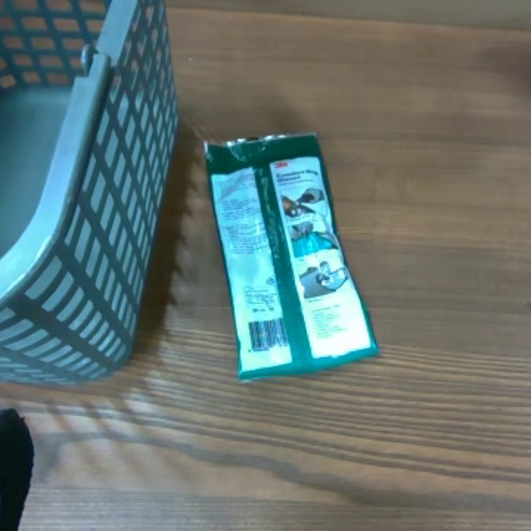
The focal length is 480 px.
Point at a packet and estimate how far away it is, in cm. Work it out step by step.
Position in the image: (298, 310)
Edge pixels: (224, 263), (339, 245)
Apparent size = √((339 − 224)² + (263 − 245)²) = 116 px
True size ≈ 12.3 cm
Distance from the camera = focal length × true size / apparent size = 480 × 12.3 / 116 = 50.9 cm
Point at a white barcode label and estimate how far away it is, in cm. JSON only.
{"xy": [266, 331], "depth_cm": 47.2}
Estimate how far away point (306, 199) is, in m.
0.536
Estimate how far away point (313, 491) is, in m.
0.425
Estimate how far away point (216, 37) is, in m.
0.682
